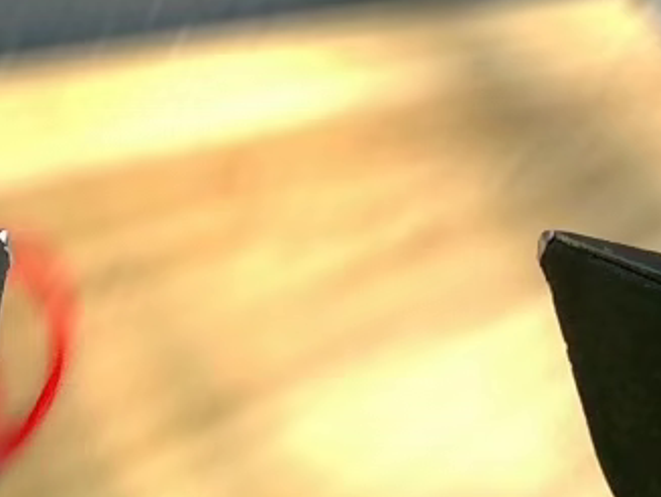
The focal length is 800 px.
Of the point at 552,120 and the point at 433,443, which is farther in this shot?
the point at 552,120

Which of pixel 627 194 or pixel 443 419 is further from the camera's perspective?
pixel 627 194

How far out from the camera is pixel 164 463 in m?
0.276

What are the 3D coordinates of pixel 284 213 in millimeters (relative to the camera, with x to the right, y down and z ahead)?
(-22, -16, 367)

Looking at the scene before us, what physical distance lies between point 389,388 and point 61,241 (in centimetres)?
14.6

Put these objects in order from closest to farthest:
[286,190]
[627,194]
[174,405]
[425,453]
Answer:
[174,405] < [425,453] < [286,190] < [627,194]

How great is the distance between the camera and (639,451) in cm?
9.2

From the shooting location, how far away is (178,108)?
0.371 meters

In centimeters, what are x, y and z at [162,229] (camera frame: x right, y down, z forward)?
(-7.1, -0.8, 33.0)

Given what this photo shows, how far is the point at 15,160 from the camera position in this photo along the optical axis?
1.027 feet

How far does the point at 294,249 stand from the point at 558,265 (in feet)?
0.826

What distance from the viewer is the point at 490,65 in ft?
1.691

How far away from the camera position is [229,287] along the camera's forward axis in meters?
0.330

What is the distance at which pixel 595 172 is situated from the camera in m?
0.504

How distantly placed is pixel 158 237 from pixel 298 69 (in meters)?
0.145

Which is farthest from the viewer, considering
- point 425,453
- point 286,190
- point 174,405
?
point 286,190

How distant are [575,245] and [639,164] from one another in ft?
1.510

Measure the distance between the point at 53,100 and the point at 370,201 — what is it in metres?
0.158

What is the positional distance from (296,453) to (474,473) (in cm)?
7.8

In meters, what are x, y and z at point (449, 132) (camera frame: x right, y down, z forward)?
(0.064, -0.065, 0.457)

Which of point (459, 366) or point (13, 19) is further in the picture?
point (459, 366)

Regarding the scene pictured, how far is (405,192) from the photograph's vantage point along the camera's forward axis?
0.412 meters

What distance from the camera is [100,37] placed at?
34.8cm
